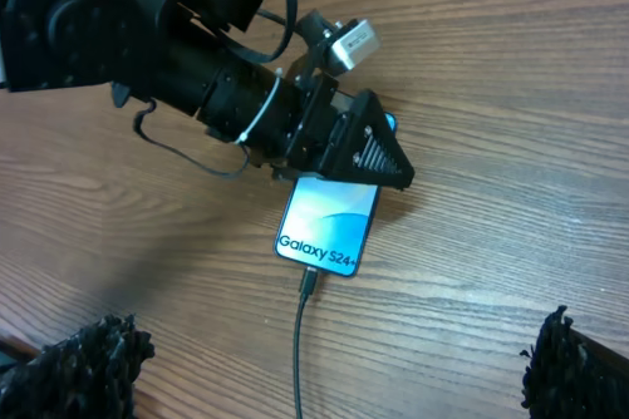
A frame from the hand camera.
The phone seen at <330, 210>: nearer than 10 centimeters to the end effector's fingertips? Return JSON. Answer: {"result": false}
